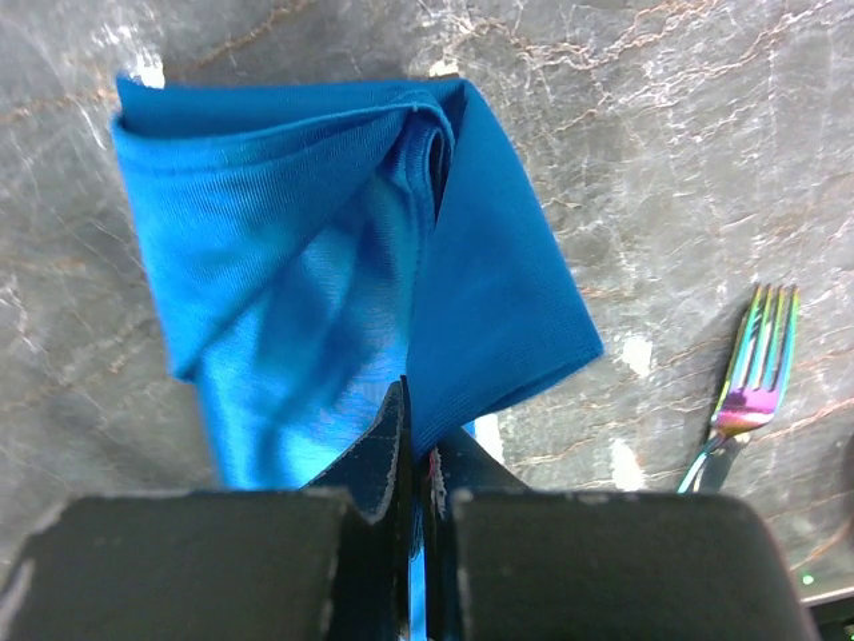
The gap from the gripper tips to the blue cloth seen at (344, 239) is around 2 inches.
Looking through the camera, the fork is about 8 inches away.
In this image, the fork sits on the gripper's right.
